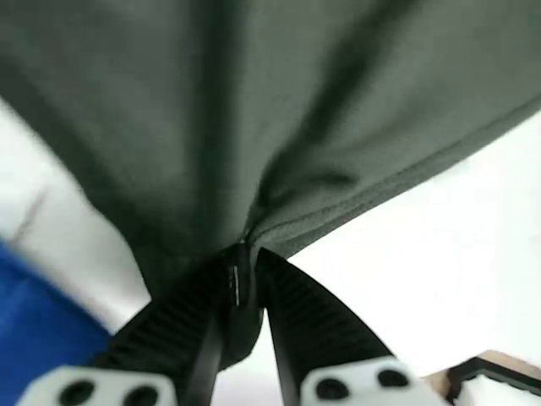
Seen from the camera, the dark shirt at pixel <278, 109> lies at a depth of 10.8cm.
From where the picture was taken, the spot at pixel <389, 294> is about 15.2cm away.
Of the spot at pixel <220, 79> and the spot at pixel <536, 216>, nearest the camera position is the spot at pixel <220, 79>.
